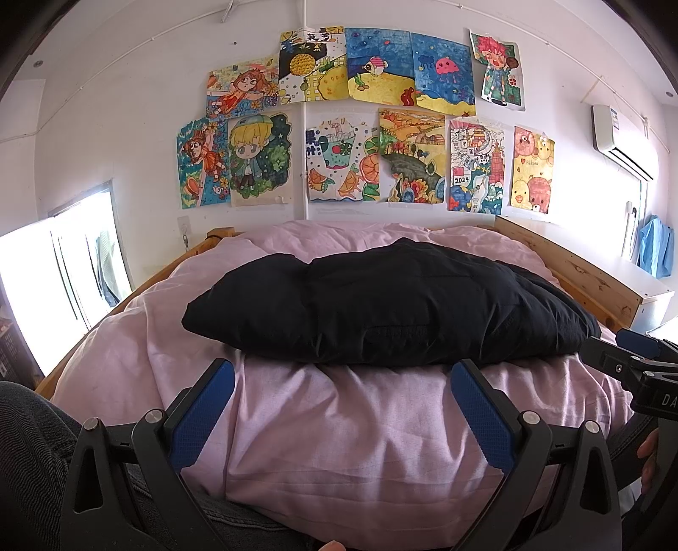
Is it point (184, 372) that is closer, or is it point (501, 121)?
point (184, 372)

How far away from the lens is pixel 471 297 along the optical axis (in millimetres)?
226

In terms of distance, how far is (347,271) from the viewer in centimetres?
29.2

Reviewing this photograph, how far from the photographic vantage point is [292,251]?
0.664 metres

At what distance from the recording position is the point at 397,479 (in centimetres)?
15.6

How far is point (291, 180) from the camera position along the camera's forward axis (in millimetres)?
858

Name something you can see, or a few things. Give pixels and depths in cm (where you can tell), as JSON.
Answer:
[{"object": "pink cover", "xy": [360, 424], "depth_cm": 19.4}, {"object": "bright window", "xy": [55, 275]}, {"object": "white cabinet", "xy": [652, 301]}, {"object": "bulky black garment", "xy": [394, 305], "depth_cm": 22.5}]

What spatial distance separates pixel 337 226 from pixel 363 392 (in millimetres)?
657

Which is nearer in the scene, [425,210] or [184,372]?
[184,372]

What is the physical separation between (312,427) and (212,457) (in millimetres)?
102

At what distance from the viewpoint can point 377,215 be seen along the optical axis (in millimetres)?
902

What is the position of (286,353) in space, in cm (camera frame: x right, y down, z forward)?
(-4.9, 6.1, 22.7)

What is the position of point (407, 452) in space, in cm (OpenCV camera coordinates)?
(5.3, 13.2, 17.2)

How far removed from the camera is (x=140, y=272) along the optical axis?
3.409 ft

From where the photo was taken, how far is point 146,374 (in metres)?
0.213

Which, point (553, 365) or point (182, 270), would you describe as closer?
point (553, 365)

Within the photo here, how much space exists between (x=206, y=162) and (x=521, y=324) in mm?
1056

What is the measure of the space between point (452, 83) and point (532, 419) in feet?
3.404
